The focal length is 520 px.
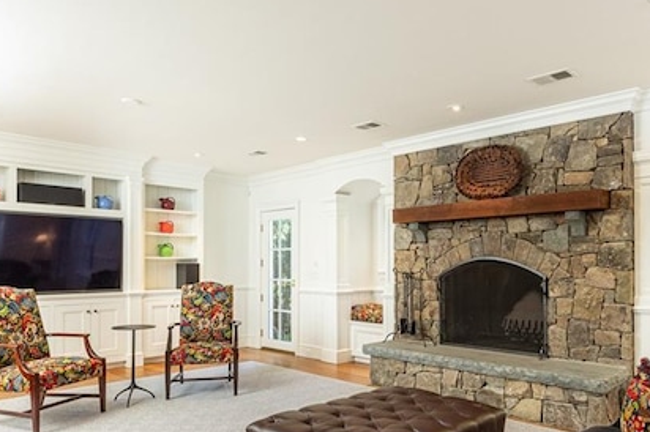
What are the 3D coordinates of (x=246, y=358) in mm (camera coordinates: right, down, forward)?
(-992, 1860, 6784)

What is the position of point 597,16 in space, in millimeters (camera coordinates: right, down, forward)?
(1463, -1068, 2739)

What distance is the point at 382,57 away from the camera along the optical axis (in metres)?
3.43

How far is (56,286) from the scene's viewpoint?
19.9ft

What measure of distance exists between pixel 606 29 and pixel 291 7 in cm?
176

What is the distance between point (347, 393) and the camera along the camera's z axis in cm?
484

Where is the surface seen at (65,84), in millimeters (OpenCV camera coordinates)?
(-1865, -943, 4120)

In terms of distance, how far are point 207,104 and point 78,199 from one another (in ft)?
8.54

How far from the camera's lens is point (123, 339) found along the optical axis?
6.44 m

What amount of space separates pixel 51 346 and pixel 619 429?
5584 mm

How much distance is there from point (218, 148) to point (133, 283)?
1.94 metres

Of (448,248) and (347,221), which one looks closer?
(448,248)

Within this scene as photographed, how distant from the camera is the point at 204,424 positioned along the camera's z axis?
3.98 metres

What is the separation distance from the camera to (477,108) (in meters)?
4.39

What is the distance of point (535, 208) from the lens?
166 inches

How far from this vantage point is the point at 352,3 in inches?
109

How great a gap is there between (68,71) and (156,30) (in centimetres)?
105

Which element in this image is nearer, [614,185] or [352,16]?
[352,16]

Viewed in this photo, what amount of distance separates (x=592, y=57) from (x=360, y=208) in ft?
13.1

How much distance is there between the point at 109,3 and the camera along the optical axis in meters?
2.88

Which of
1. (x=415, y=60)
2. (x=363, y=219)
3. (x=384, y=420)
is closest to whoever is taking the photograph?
(x=384, y=420)

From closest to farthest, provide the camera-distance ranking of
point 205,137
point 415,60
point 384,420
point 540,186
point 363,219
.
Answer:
point 384,420
point 415,60
point 540,186
point 205,137
point 363,219
